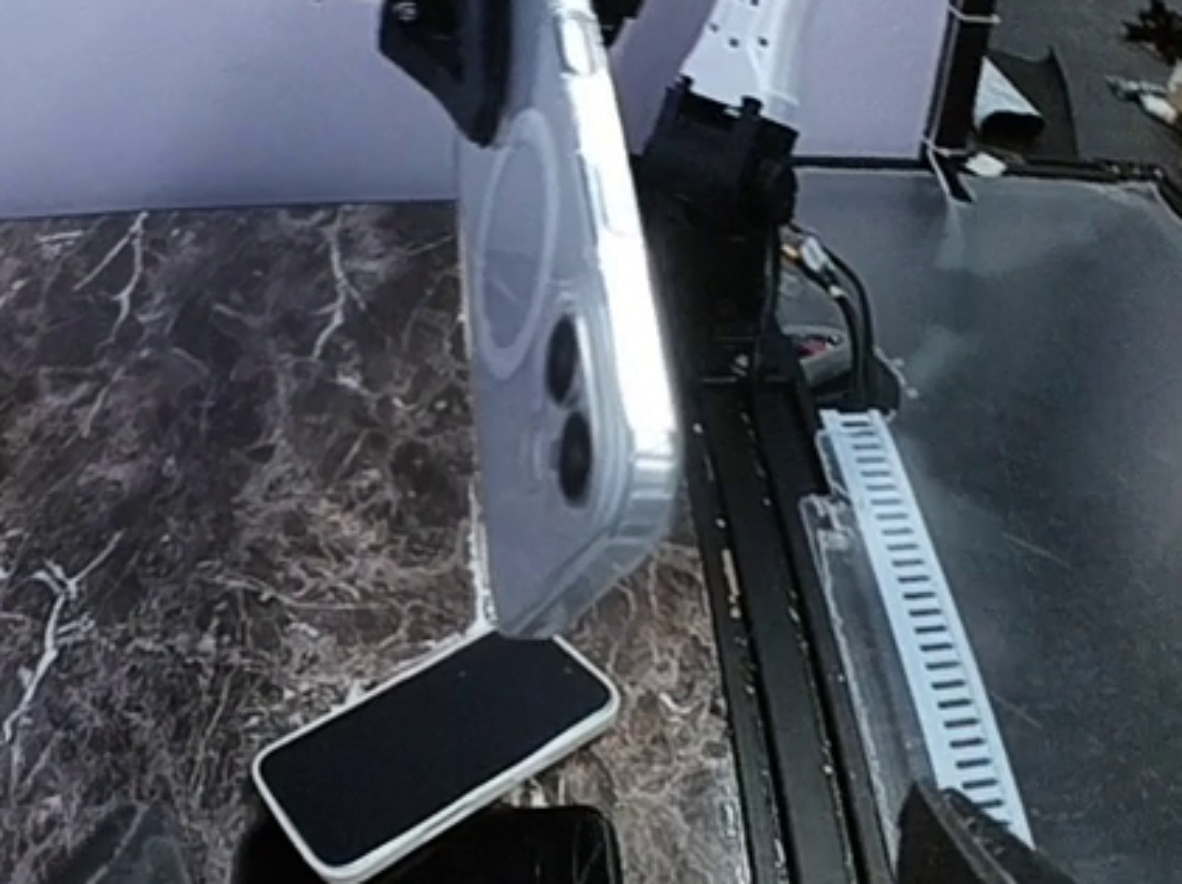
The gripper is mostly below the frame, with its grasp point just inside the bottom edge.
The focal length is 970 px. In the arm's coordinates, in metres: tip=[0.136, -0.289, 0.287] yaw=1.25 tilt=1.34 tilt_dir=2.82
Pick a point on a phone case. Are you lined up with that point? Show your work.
Phone case: at (355, 874)
Where the gripper would land, going straight down: below the image
Offset right in the image ≈ -0.066 m
Offset up in the image ≈ 0.098 m
Image right, in the arm's axes = (cos(yaw), sin(yaw)) = (cos(1.25), sin(1.25)) = (0.315, 0.949)
Image up, in the arm's axes = (-sin(yaw), cos(yaw)) = (-0.949, 0.315)
Move = offset right × image right + offset up × image up = -0.066 × (0.315, 0.949) + 0.098 × (-0.949, 0.315) = (-0.114, -0.032) m
Target = tip + move = (0.136, -0.289) + (-0.114, -0.032) = (0.022, -0.321) m
Distance to move = √((-0.114)² + (-0.032)²) = 0.118 m
Lined up (within 0.02 m)? 0.118 ≥ 0.02, so no
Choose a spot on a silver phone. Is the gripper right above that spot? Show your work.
Silver phone: at (579, 433)
Where the gripper would land, going straight down: below the image
Offset right in the image ≈ 0.006 m
Offset up in the image ≈ 0.070 m
Image right, in the arm's axes = (cos(yaw), sin(yaw)) = (cos(1.25), sin(1.25)) = (0.315, 0.949)
Image up, in the arm's axes = (-sin(yaw), cos(yaw)) = (-0.949, 0.315)
Move = offset right × image right + offset up × image up = 0.006 × (0.315, 0.949) + 0.070 × (-0.949, 0.315) = (-0.065, 0.028) m
Target = tip + move = (0.136, -0.289) + (-0.065, 0.028) = (0.071, -0.261) m
Distance to move = √((-0.065)² + 0.028²) = 0.071 m
Lined up (within 0.02 m)? 0.071 ≥ 0.02, so no
